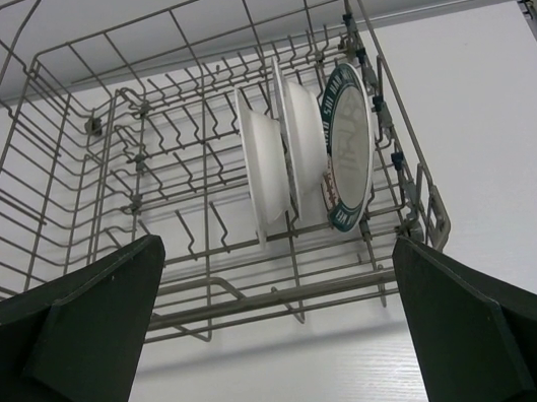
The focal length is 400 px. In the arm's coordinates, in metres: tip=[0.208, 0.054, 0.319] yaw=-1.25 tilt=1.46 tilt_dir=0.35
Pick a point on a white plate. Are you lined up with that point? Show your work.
White plate: at (261, 140)
Spot straight below the gripper: (366, 380)
Gap right in the image: about -0.055 m
Gap up in the image: about 0.183 m
Image right, in the arm's axes = (cos(yaw), sin(yaw)) = (cos(-1.25), sin(-1.25)) = (0.315, -0.949)
Image up, in the arm's axes = (-sin(yaw), cos(yaw)) = (0.949, 0.315)
Move = gap right * image right + gap up * image up = -0.055 * (0.315, -0.949) + 0.183 * (0.949, 0.315) = (0.156, 0.110) m
Target = tip + move = (0.208, 0.054) + (0.156, 0.110) = (0.364, 0.164) m
Distance to move = sqrt(0.156^2 + 0.110^2) = 0.191 m
Lined up (within 0.02 m)? 0.191 >= 0.02, so no
